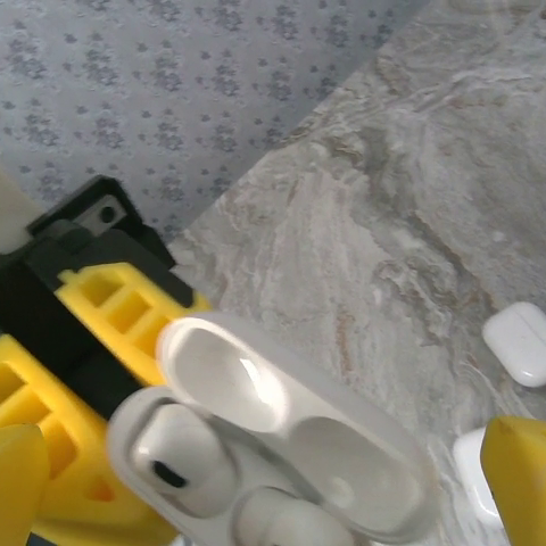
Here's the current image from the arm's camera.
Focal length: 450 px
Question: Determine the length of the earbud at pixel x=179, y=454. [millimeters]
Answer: 21 mm.

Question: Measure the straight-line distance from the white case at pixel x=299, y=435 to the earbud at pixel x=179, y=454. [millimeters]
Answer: 23 mm.

